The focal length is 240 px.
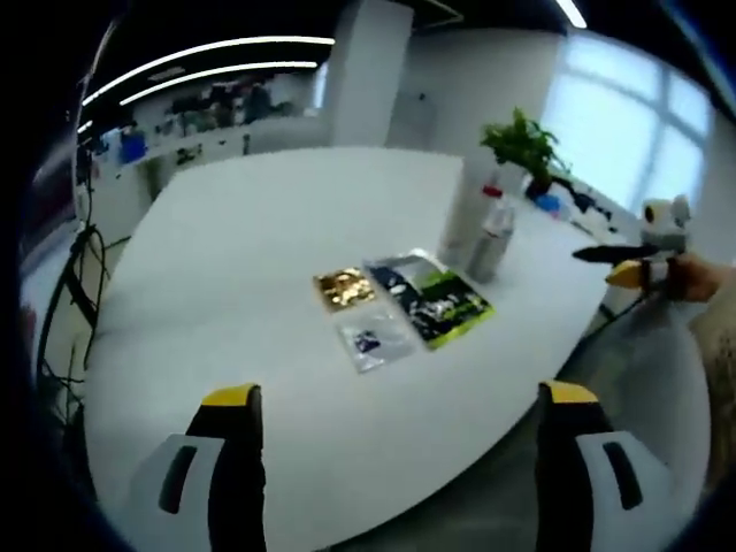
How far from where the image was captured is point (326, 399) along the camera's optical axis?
0.190 meters

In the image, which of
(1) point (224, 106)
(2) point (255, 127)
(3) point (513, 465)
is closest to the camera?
(3) point (513, 465)

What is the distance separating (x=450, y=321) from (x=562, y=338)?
0.187 m

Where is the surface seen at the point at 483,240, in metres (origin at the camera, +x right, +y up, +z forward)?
(0.128, 0.058, 0.316)

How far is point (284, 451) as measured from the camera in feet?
0.478

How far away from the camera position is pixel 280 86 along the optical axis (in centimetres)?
270.3

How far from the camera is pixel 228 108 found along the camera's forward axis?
7.839 feet

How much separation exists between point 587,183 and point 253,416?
2.511m

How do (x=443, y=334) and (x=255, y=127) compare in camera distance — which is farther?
(x=255, y=127)

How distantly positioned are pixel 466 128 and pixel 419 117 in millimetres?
746

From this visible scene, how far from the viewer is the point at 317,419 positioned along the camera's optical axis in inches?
6.88

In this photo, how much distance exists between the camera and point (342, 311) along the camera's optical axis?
0.893 ft

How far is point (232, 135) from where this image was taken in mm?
1533

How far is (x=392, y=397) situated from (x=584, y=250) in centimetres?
35.6

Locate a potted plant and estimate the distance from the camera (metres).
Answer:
(523,144), 0.798 metres

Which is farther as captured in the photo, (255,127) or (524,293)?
(255,127)

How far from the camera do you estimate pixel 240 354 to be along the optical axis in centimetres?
20.2

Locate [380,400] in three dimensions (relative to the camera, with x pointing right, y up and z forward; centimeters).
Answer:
(-0.9, -10.4, 19.9)
